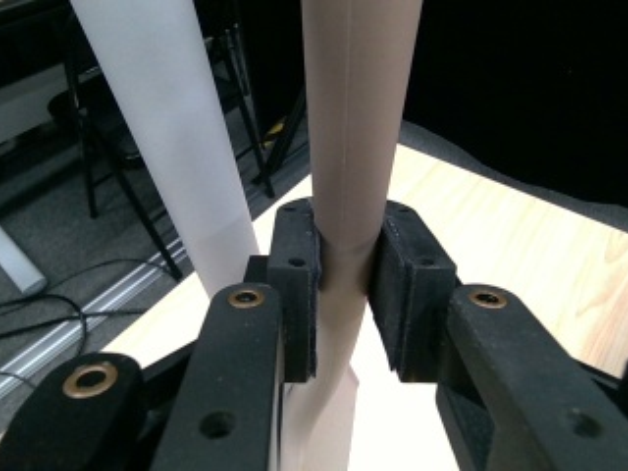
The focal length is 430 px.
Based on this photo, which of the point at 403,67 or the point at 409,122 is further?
the point at 409,122

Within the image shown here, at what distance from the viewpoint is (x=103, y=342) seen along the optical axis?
3.679 feet

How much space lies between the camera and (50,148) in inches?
68.36

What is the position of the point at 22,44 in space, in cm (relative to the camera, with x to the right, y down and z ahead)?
(-91.7, -60.3, 131.9)

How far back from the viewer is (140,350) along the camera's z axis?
0.404 meters

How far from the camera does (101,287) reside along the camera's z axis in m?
1.239

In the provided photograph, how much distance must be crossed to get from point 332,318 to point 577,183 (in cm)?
138.3

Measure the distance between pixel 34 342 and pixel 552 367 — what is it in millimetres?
1356

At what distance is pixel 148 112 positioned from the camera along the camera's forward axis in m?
0.080

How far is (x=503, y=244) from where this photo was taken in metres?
0.475

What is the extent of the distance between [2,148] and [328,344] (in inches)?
78.34

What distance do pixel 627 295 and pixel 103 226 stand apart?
1.423 meters

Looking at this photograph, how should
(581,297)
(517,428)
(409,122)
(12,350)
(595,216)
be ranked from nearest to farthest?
(517,428) < (581,297) < (12,350) < (595,216) < (409,122)

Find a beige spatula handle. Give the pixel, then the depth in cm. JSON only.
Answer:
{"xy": [352, 126], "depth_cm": 7.4}

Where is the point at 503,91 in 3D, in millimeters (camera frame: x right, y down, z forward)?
(552, -421, 1235)

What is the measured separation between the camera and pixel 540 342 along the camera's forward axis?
0.064 metres

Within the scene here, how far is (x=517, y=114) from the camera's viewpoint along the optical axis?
1250mm

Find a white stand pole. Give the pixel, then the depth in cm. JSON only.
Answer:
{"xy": [167, 126], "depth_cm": 8.2}

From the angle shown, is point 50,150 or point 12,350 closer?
point 12,350
